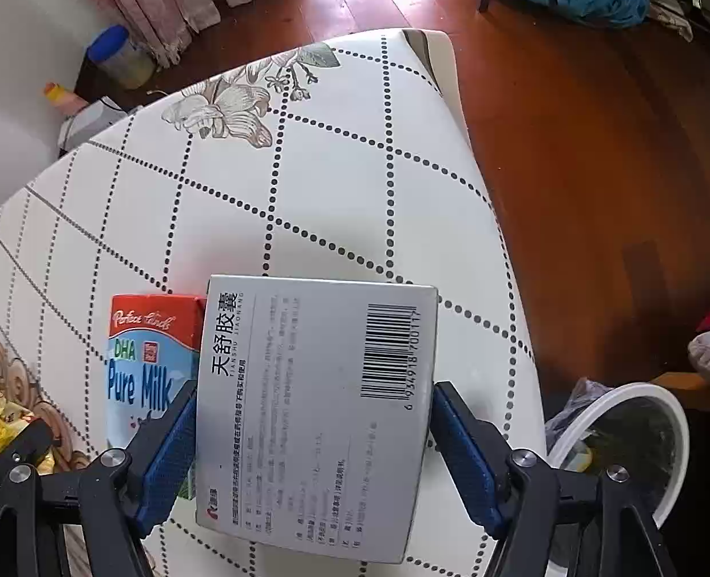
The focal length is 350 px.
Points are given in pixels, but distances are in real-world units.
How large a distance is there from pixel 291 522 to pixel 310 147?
0.520ft

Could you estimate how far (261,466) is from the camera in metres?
0.09

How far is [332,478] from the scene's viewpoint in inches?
3.35

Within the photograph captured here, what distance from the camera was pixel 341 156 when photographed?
0.533 feet

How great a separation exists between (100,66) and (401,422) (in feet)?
3.43

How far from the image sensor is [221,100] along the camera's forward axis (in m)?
0.18

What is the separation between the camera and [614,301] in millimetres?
536

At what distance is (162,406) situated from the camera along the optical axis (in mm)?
121

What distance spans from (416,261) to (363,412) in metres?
0.08

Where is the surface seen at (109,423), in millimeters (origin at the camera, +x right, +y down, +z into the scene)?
(-106, 60, 119)

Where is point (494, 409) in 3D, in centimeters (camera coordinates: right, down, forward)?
(6.1, 5.1, 13.8)

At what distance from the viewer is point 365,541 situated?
0.08 metres

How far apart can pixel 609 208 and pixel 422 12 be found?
2.069ft

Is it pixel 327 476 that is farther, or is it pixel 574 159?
pixel 574 159

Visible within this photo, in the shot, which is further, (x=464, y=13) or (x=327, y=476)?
(x=464, y=13)

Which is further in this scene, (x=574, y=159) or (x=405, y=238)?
(x=574, y=159)

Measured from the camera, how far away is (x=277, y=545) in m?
0.08

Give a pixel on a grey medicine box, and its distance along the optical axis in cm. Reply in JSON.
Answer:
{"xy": [298, 449], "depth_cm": 8.7}

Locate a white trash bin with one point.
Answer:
[624, 391]
